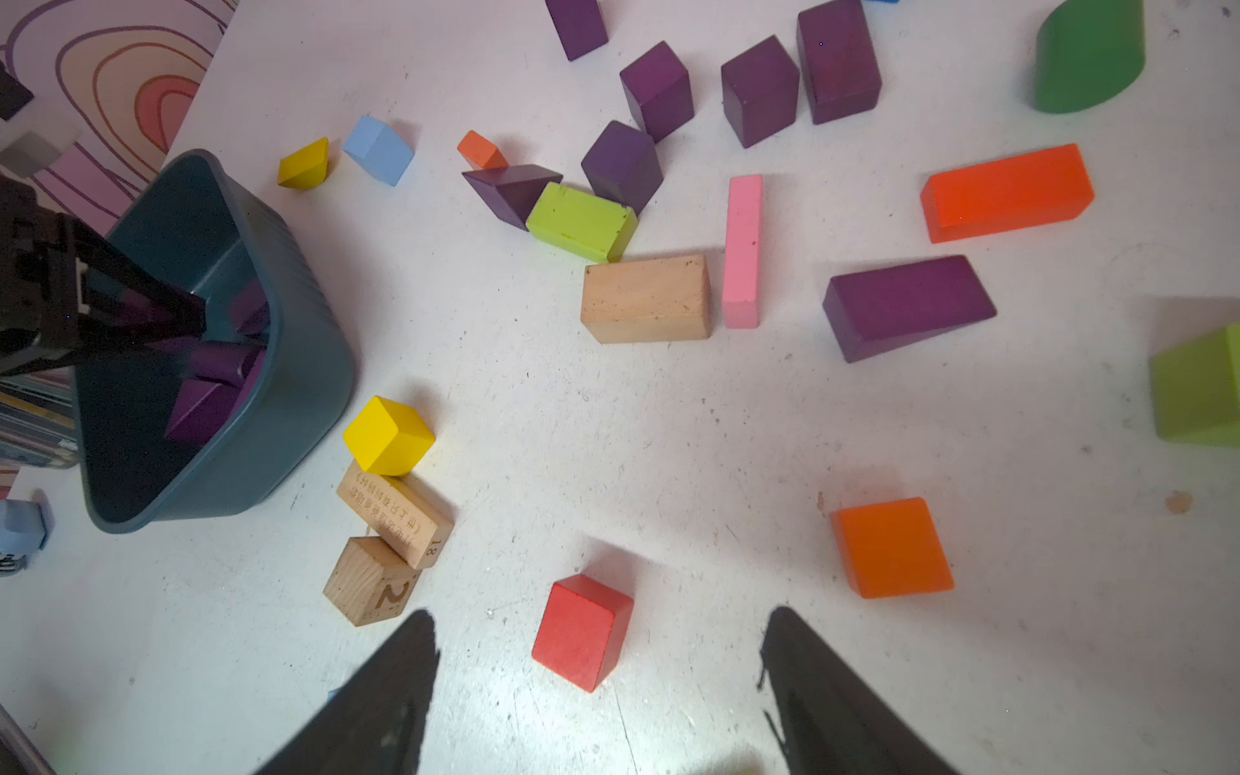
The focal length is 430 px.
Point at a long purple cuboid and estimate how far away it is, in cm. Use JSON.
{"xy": [888, 308], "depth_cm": 18.1}
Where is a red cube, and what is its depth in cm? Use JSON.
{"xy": [578, 641], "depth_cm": 17.9}
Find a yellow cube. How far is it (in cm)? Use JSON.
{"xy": [389, 437], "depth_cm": 24.0}
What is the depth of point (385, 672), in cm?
7.5
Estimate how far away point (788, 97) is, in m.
0.221
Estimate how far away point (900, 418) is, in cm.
18.6
